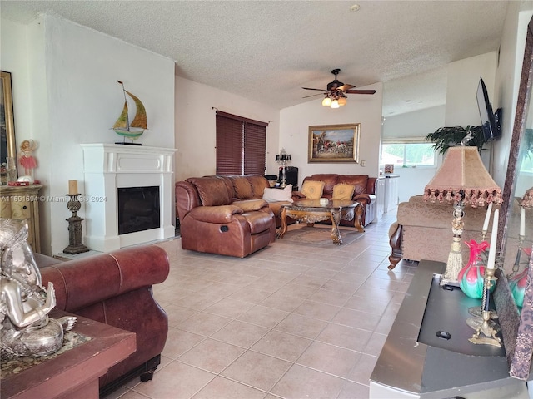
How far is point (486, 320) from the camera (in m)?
1.127
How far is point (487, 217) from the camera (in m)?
1.529
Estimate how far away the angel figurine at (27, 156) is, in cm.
327.4
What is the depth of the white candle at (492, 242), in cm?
113.3
